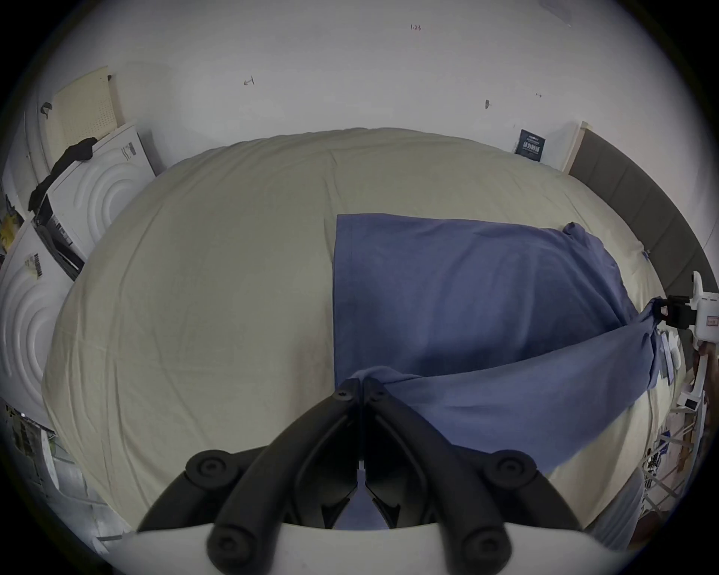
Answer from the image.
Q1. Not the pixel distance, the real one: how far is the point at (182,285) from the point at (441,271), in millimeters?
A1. 340 mm

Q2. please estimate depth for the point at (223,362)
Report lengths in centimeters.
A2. 17.8 cm

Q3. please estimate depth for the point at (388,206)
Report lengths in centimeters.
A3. 31.3 cm

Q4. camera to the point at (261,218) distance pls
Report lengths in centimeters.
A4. 30.1 cm

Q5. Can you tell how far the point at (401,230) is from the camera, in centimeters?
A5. 27.1 cm

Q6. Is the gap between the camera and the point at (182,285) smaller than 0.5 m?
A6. yes

